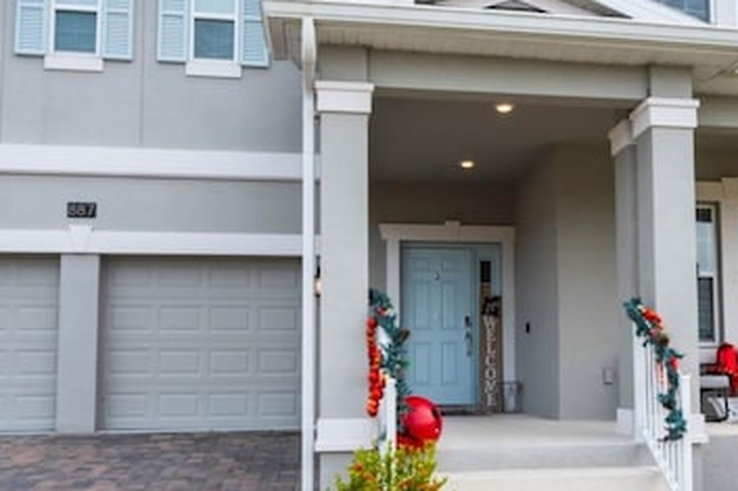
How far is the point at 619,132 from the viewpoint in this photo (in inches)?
216

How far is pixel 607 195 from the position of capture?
264 inches

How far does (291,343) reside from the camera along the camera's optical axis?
28.3ft

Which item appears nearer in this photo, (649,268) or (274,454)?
(649,268)

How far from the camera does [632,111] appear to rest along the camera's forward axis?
526 cm

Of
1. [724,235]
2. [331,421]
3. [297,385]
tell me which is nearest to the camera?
[331,421]

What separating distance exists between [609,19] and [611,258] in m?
2.54

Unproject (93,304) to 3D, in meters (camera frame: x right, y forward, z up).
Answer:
(-2.98, 8.42, -0.66)

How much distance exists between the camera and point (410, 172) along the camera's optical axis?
7948 mm

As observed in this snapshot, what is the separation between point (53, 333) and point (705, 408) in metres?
6.90

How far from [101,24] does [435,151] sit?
167 inches

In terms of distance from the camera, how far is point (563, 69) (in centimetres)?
504

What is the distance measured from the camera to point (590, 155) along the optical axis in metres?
6.78

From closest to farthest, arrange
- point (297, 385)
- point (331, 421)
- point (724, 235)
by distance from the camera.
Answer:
point (331, 421), point (724, 235), point (297, 385)

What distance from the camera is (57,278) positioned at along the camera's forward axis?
8.58 m

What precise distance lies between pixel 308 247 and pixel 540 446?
2093mm

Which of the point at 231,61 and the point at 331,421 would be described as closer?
the point at 331,421

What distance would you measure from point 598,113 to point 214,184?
4.52m

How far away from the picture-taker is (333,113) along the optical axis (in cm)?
478

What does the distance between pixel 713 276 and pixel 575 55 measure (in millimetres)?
3277

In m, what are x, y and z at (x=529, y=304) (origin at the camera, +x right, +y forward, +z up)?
(1.70, 7.52, -0.62)

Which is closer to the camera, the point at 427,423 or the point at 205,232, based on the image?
the point at 427,423

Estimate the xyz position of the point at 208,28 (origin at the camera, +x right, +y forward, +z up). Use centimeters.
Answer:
(-179, 886, 245)
